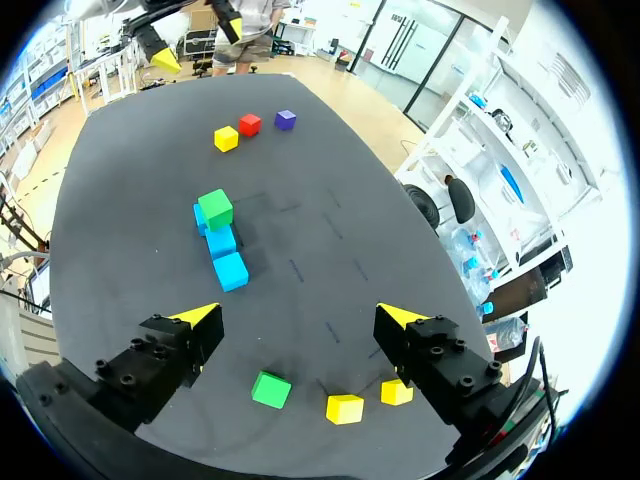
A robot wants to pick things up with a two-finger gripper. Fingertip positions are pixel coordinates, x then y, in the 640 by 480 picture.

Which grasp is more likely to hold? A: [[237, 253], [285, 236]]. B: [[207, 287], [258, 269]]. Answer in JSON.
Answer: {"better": "B", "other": "finger_hits_object"}

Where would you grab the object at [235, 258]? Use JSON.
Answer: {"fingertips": [[210, 283], [252, 267]]}

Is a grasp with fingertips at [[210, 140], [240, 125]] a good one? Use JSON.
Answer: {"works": false, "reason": "slips"}

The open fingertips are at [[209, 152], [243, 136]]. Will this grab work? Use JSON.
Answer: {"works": true}

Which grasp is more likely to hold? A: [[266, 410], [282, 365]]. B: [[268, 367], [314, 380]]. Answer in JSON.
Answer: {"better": "A", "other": "finger_hits_object"}

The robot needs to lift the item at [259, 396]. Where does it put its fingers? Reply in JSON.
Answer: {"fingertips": [[245, 378], [292, 394]]}

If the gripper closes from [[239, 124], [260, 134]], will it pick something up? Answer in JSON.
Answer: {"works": true}

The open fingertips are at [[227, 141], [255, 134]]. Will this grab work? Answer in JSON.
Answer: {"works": false, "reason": "slips"}

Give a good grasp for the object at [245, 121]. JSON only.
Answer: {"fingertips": [[235, 130], [262, 126]]}

